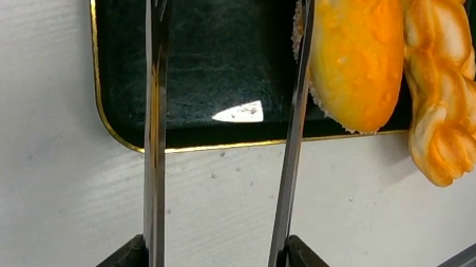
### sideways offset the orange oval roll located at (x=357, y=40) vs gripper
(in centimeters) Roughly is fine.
Probably 7 cm right.

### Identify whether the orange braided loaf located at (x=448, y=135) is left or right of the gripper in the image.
Right, that's it.

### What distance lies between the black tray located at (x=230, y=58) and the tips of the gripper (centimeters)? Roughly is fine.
Approximately 14 cm.

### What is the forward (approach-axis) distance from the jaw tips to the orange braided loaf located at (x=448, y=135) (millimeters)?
Roughly 142 mm.

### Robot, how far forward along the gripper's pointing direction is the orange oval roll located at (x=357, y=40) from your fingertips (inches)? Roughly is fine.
5 in along the approach axis.

